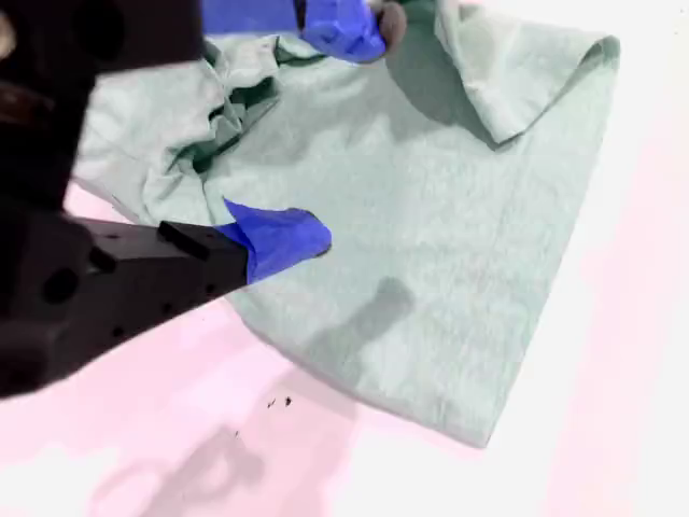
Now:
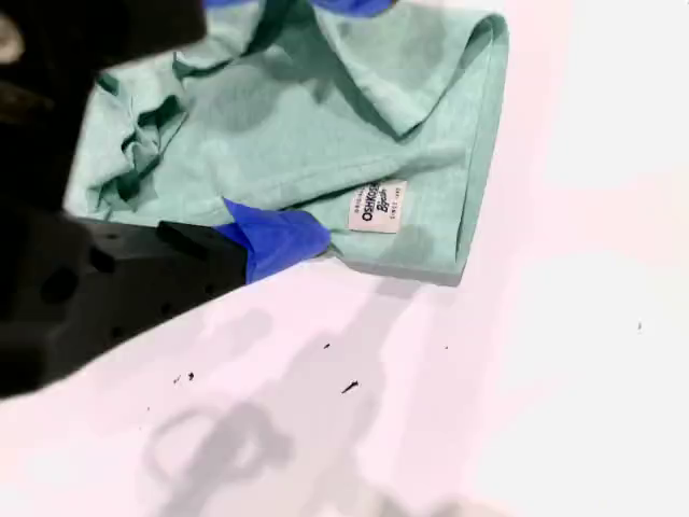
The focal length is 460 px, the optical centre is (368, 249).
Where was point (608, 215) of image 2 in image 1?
out of view
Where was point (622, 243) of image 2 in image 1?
out of view
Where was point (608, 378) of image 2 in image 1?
out of view
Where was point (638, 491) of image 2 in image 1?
out of view
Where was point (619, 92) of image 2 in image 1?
out of view
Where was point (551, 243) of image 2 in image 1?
out of view
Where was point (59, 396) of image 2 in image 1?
[85, 375]
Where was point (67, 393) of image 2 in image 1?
[95, 372]
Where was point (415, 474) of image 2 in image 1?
out of view
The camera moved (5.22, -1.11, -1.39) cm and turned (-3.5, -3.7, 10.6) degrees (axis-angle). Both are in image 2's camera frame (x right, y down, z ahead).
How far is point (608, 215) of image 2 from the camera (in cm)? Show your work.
In image 1: out of view, so can't triangulate
Estimated depth: about 15.3 cm
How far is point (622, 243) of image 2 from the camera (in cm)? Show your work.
In image 1: out of view, so can't triangulate
Estimated depth: about 14.9 cm
